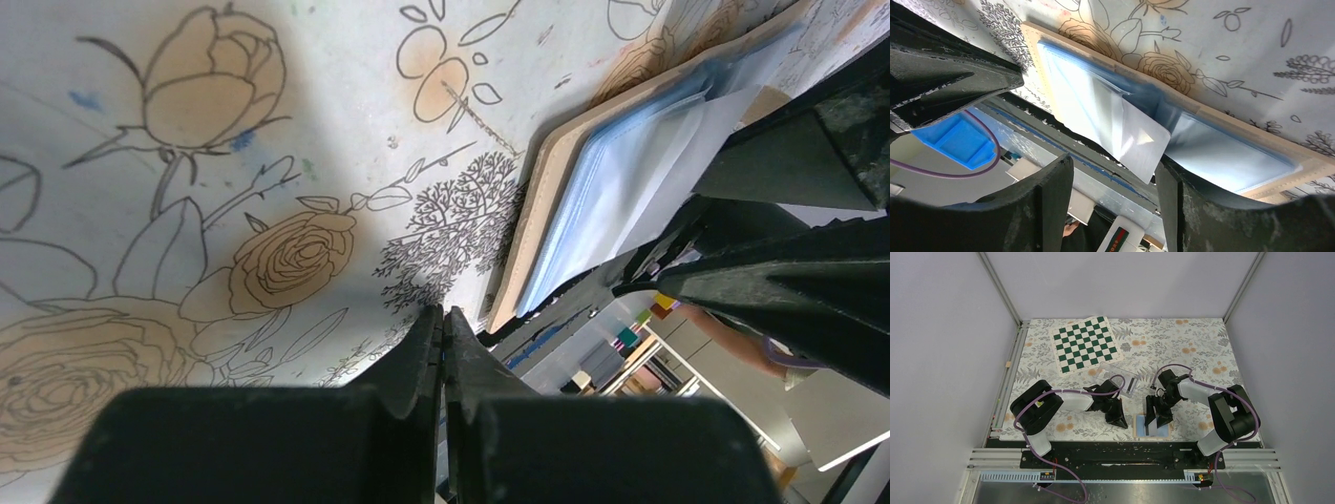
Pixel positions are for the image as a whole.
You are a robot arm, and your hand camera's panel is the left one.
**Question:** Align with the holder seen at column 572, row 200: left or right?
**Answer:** Right

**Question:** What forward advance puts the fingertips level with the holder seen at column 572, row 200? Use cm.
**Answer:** 2.0 centimetres

